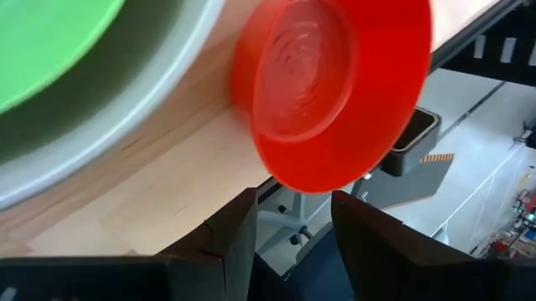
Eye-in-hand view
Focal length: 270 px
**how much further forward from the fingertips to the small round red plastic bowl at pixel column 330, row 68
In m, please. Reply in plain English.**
The along-axis distance from the fingertips to the small round red plastic bowl at pixel column 330, row 68 works out to 0.090 meters.

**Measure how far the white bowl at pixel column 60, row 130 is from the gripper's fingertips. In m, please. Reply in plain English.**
The gap between the jaw tips and the white bowl at pixel column 60, row 130 is about 0.079 meters.

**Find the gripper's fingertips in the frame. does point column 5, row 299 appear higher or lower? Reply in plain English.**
Point column 5, row 299 is lower in the frame.

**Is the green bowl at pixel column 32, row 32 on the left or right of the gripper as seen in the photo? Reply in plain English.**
Compared with the jaws, the green bowl at pixel column 32, row 32 is off to the left.

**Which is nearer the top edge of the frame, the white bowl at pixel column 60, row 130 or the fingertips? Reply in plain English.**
The white bowl at pixel column 60, row 130 is nearer the top of the frame than the fingertips.

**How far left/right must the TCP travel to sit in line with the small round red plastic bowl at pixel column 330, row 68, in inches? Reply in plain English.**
To be in line with the small round red plastic bowl at pixel column 330, row 68, the fingertips should slide 1.1 inches right.

